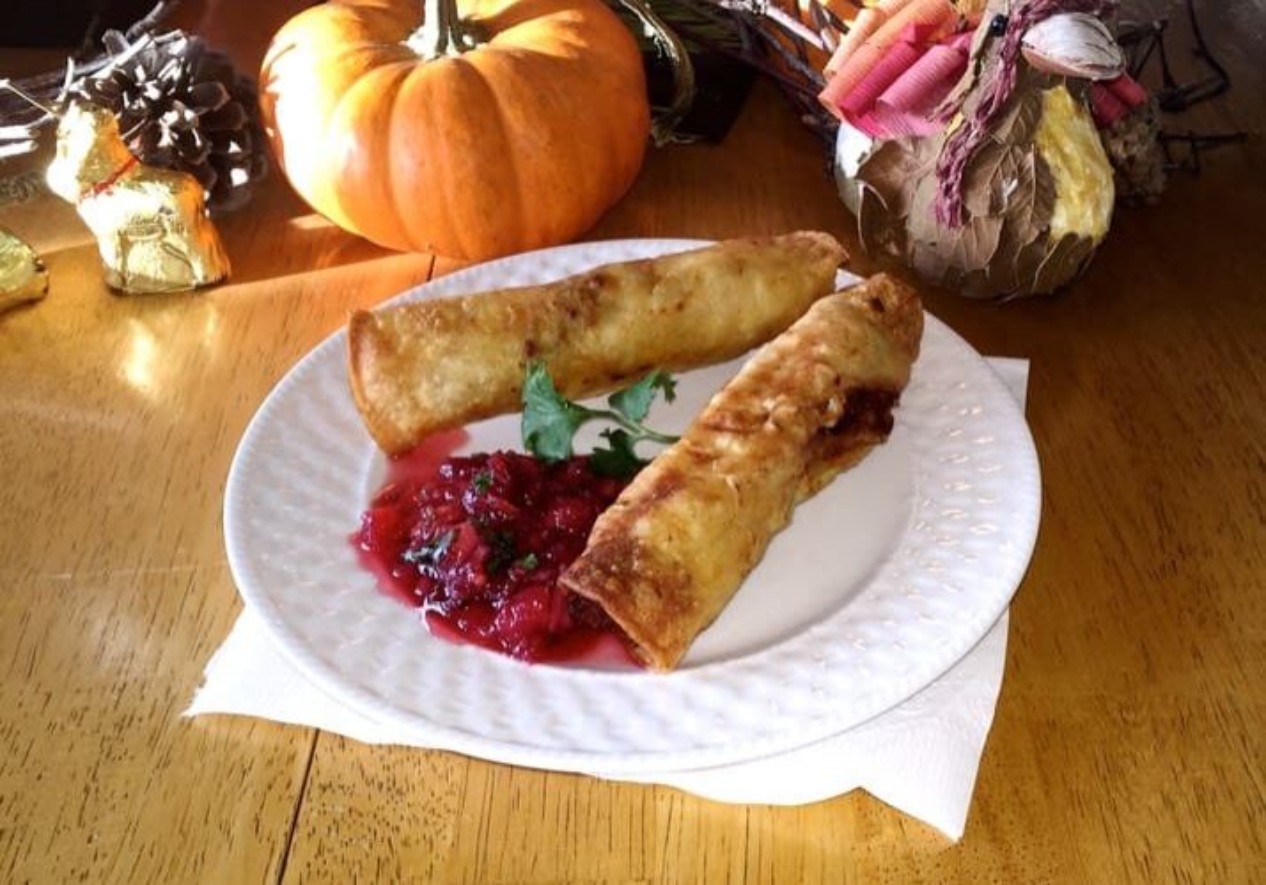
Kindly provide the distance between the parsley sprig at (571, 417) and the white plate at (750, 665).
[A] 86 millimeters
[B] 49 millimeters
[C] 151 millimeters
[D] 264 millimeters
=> [A] 86 millimeters
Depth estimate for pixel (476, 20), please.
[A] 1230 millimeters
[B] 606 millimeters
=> [B] 606 millimeters
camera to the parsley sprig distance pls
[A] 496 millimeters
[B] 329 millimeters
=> [A] 496 millimeters
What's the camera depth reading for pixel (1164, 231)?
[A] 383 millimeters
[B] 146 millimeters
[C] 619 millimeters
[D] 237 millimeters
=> [C] 619 millimeters
